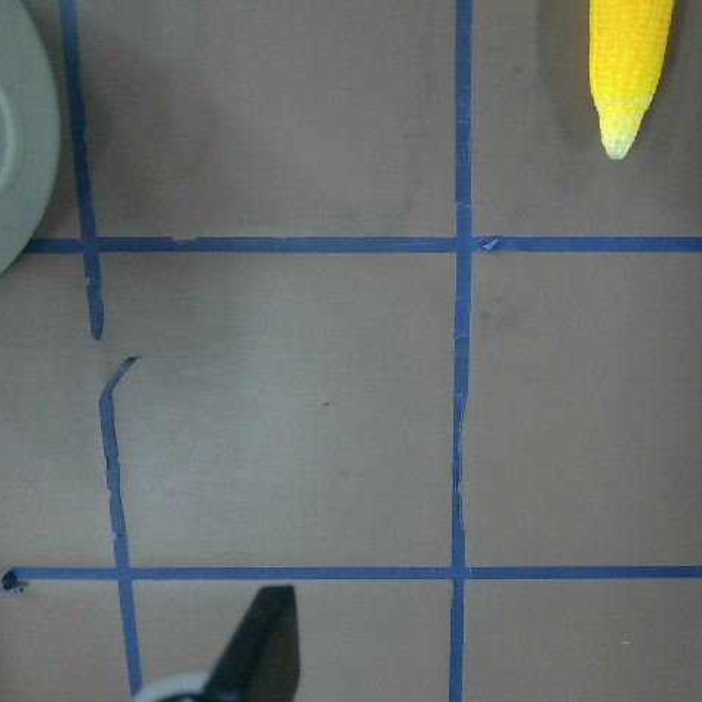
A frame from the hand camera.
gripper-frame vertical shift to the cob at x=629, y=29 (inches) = 8.4 up
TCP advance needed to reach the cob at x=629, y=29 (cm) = 23.9
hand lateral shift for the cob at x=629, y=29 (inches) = 3.4 right
